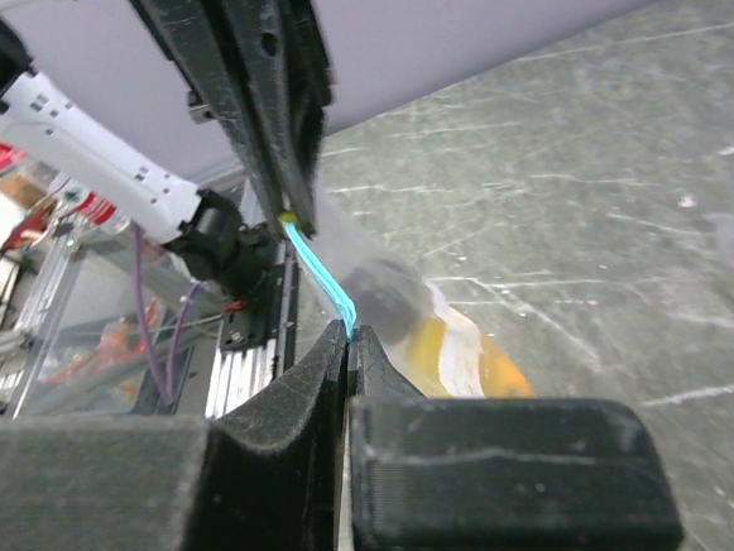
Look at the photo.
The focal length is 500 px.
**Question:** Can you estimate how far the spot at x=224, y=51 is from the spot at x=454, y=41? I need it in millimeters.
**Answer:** 589 mm or so.

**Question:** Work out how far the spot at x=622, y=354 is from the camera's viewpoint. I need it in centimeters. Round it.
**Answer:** Maybe 42 cm.

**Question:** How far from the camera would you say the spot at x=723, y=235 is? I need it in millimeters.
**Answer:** 435 mm from the camera.

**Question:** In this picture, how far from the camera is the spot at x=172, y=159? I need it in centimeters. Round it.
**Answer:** Roughly 88 cm.

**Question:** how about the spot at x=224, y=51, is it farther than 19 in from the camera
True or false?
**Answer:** false

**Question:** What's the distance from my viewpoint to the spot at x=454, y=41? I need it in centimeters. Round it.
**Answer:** 70 cm or so.

